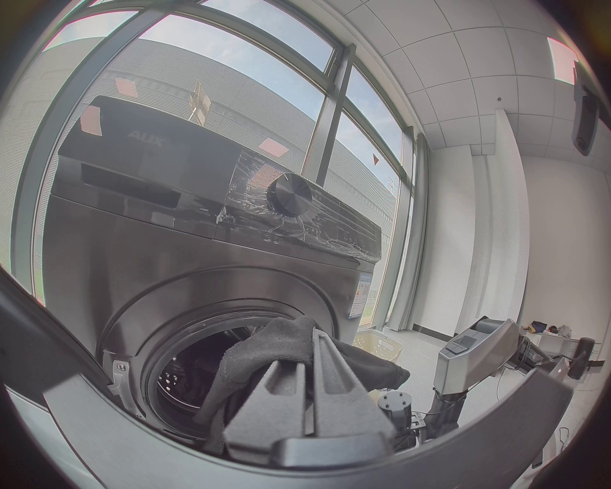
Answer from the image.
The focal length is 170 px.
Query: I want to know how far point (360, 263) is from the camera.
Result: Somewhere near 35.3 centimetres.
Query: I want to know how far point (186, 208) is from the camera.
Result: Somewhere near 14.8 centimetres.
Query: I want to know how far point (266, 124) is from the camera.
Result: Somewhere near 85.6 centimetres.
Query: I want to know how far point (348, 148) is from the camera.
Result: Somewhere near 126.0 centimetres.
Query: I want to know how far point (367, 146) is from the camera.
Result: Somewhere near 142.6 centimetres.
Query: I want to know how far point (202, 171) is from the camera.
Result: Somewhere near 15.1 centimetres.
